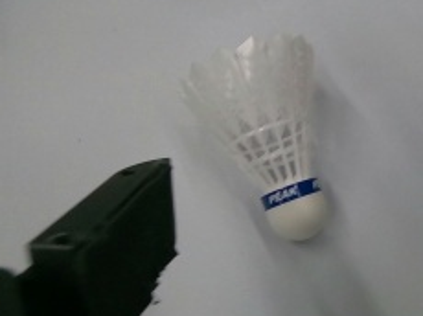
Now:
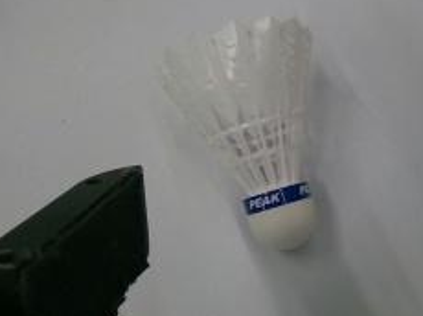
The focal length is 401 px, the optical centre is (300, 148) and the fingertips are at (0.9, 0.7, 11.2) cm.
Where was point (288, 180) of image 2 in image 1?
[302, 176]
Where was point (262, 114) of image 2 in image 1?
[278, 118]
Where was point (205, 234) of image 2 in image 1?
[223, 233]
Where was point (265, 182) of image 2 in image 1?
[283, 178]
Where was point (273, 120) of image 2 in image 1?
[288, 122]
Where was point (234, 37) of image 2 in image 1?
[253, 51]
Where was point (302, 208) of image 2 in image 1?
[315, 201]
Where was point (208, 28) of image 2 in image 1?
[229, 45]
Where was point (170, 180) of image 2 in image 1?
[186, 187]
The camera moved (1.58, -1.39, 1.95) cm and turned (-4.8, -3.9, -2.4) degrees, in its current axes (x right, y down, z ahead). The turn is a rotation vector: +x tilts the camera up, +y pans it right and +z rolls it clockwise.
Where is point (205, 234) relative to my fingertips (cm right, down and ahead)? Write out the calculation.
Same point in image 1: (223, 233)
Lens distortion: small
Without the rotation = (223, 233) rotated by (4.8, 3.9, 2.4) degrees = (249, 195)
Disparity in x = 249 - 205 = 44 px
Pixels from centre = 249 - 300 = -51 px
Depth = (focal length * move right - pixels from centre * move ahead) / disparity = (401 * 1.58 - (-51) * 1.95) / 44 = (633.58 - (-99.45)) / 44 = 733.03 / 44 = 16.7 cm
Right of the camera = (x - centre x) * depth / focal length = (205 - 300) * 16.7 / 401 = -4.0 cm
Down from the camera = (y - centre y) * depth / focal length = (234 - 148) * 16.7 / 401 = 3.6 cm
From the fingertips = (right, down, depth) - fingertips = (-4.0, 3.6, 16.7) - (0.9, 0.7, 11.2) = (-4.9, 2.9, 5.5) cm
Would closing now pinch that exact spot? no
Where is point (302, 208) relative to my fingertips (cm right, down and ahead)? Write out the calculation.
Same point in image 1: (315, 201)
Lens distortion: small
Without the rotation = (315, 201) rotated by (4.8, 3.9, 2.4) degrees = (341, 168)
Disparity in y = 168 - 208 = -40 px
Pixels from centre = 168 - 148 = 20 px
Depth = (focal length * move down - pixels from centre * move ahead) / disparity = (401 * (-1.39) - 20 * 1.95) / (-40) = (-557.39 - 39) / (-40) = -596.39 / (-40) = 14.9 cm
Right of the camera = (x - centre x) * depth / focal length = (302 - 300) * 14.9 / 401 = 0.1 cm
Down from the camera = (y - centre y) * depth / focal length = (208 - 148) * 14.9 / 401 = 2.2 cm
From the fingertips = (right, down, depth) - fingertips = (0.1, 2.2, 14.9) - (0.9, 0.7, 11.2) = (-0.8, 1.5, 3.7) cm
Would closing now pinch that exact spot? no
